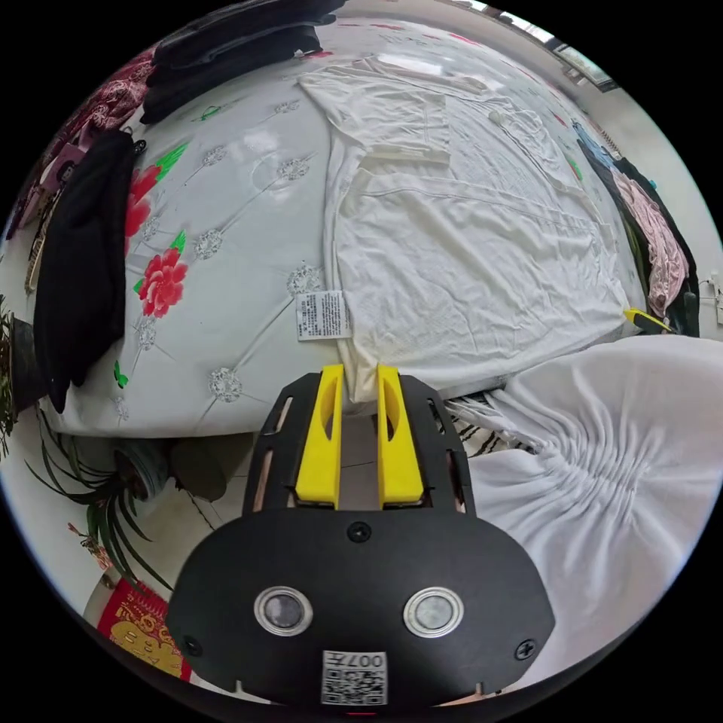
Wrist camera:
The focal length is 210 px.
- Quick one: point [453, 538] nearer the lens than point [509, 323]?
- Yes.
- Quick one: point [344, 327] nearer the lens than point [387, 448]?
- No.
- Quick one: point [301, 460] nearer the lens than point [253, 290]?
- Yes.
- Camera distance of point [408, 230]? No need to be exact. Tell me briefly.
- Roughly 176 millimetres from the viewpoint.
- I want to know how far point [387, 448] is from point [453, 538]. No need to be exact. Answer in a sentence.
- The distance is about 40 millimetres.
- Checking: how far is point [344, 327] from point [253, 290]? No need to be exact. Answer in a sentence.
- I get 94 millimetres.
